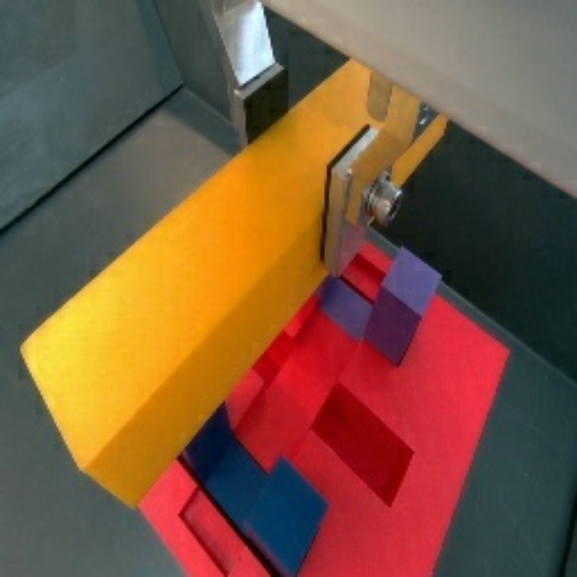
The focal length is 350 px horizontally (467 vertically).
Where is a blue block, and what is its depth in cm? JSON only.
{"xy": [285, 517], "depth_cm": 16.9}
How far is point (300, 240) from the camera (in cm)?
11.4
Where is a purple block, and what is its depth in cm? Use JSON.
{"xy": [345, 307], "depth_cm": 29.1}
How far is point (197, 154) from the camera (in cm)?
42.9
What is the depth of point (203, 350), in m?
0.100
